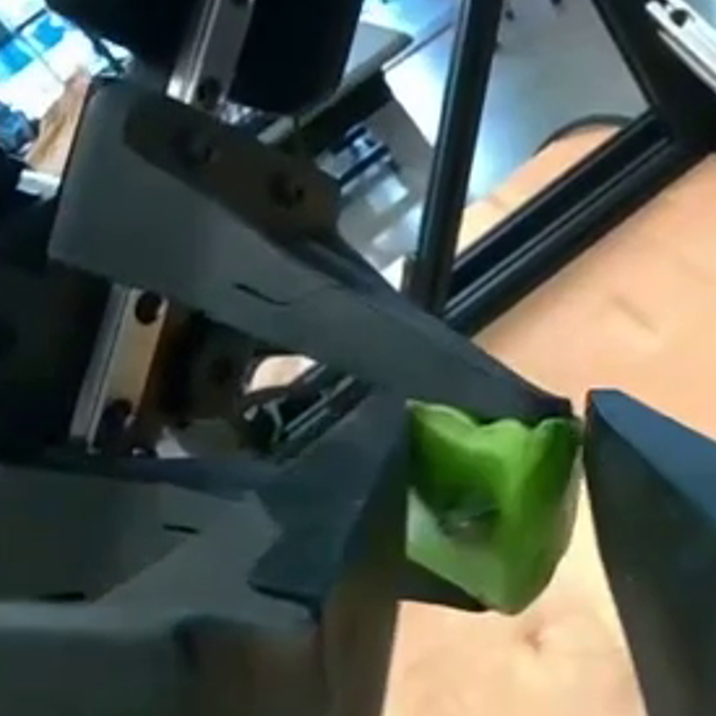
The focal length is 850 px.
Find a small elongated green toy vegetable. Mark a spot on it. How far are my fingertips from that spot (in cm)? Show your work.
Where the fingertips would meet: at (510, 437), depth ≈ 11.0 cm
Small elongated green toy vegetable: at (495, 472), depth ≈ 10.0 cm
Forward = object depth - fingertip depth = 10.0 - 11.0 = -1.0 cm
Right of the fingertips ≈ -0.3 cm
Down from the fingertips ≈ 0.3 cm
Straight-line distance = sqrt(forward^2 + right^2 + down^2) = sqrt((-1.0)^2 + (-0.3)^2 + 0.3^2) = 1.1 cm
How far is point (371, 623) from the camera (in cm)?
7.9
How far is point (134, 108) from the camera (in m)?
0.123
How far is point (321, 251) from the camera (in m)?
0.141
